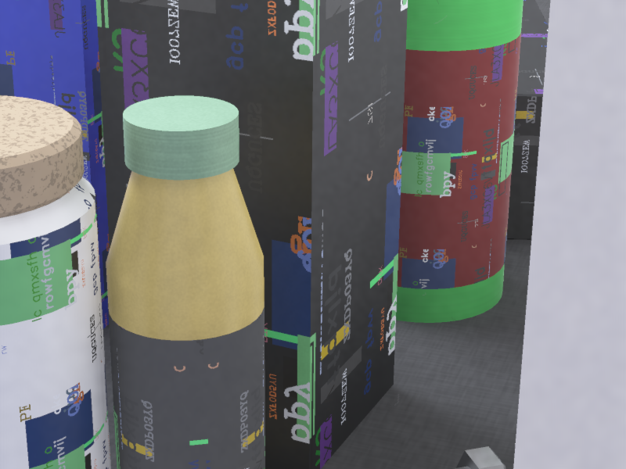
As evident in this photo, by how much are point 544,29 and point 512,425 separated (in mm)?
292

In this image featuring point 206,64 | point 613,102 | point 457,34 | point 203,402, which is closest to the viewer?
point 613,102

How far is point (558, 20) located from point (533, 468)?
0.362 feet

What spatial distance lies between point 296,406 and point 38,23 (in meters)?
0.173

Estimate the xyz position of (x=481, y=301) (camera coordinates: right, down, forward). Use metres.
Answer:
(0.069, 0.027, 0.553)

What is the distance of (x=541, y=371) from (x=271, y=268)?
0.391 feet

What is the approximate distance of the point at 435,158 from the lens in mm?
519

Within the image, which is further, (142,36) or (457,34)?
(457,34)

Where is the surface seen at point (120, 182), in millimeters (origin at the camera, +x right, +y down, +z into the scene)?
(-61, -16, 429)

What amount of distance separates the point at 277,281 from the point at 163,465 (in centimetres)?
7.3

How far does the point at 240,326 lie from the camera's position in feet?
1.184

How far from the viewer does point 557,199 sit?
30.1cm

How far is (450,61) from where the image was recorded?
505 millimetres

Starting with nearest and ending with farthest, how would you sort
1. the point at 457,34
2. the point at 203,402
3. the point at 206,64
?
the point at 203,402, the point at 206,64, the point at 457,34

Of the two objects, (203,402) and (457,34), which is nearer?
(203,402)

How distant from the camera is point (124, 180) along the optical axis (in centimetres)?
42.8

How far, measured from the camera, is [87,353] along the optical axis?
353 mm

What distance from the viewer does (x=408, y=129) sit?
0.516 meters

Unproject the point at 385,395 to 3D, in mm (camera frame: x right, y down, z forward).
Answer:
(26, 58, 493)

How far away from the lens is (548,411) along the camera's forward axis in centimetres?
32.1

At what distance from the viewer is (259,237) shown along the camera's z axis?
41.3 centimetres
